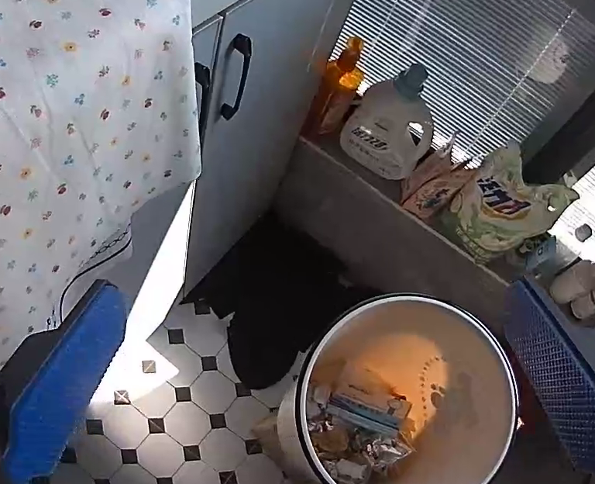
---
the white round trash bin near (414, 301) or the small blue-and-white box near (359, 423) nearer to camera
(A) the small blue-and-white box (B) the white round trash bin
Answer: B
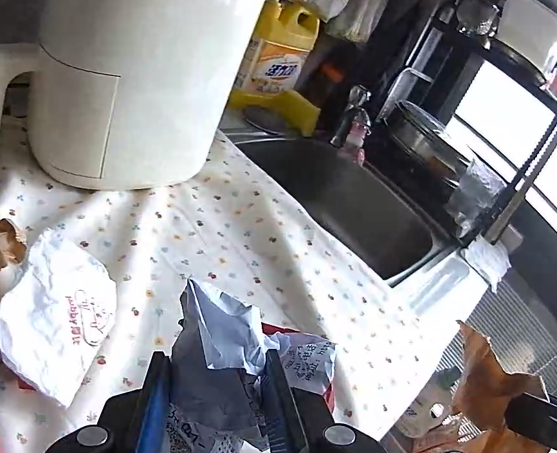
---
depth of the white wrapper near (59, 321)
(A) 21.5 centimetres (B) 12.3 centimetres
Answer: A
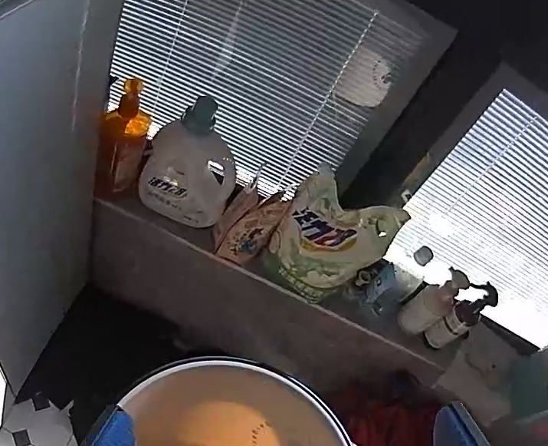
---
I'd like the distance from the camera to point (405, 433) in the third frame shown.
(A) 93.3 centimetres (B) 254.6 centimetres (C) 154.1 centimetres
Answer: A
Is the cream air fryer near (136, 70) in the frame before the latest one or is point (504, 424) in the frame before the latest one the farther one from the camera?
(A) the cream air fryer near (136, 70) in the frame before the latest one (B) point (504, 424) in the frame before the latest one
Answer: A
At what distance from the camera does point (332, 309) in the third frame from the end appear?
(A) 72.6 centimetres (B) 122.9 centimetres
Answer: B
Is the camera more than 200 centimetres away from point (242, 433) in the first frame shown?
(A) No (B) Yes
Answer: A
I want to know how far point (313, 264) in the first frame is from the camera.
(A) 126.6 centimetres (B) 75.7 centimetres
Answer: A
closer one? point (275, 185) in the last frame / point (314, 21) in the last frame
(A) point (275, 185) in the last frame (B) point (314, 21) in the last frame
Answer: B
